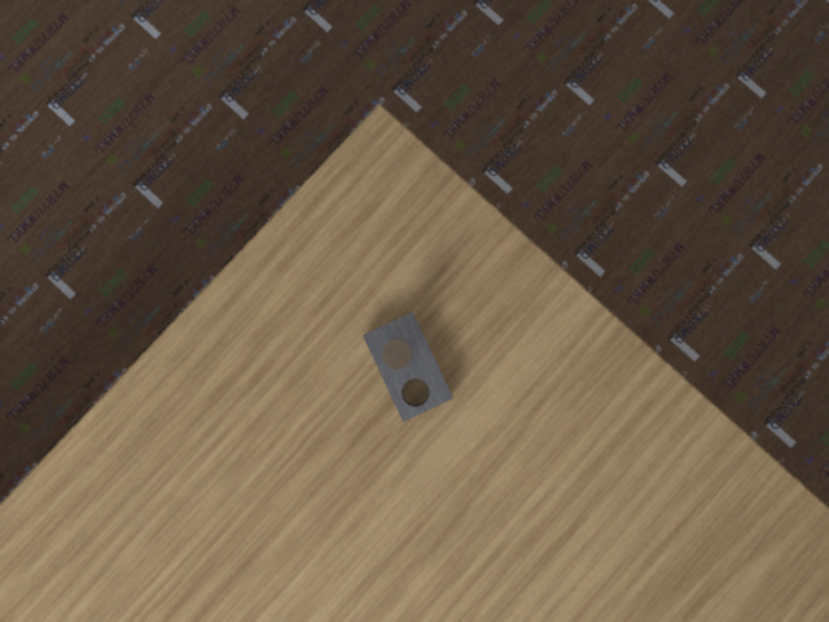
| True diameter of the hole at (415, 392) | 1 inch |
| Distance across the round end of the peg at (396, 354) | 1 inch |
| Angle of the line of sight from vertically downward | 4 deg |
